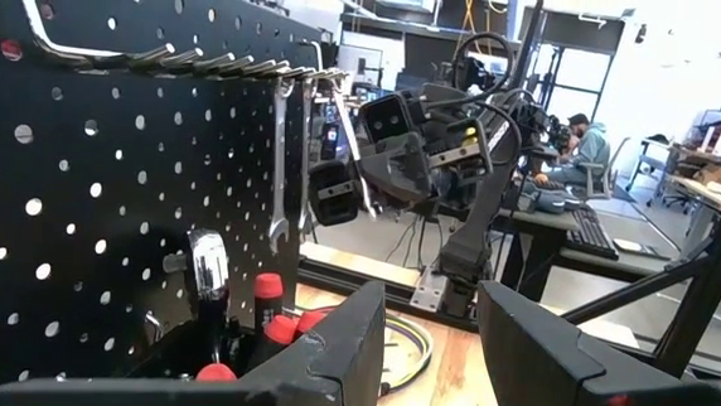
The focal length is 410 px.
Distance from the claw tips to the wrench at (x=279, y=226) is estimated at 28.6cm.
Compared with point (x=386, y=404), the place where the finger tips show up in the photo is higher.
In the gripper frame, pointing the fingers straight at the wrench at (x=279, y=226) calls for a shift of 11.9cm left and 6.6cm down.
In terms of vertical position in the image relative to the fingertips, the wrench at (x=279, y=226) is further up.
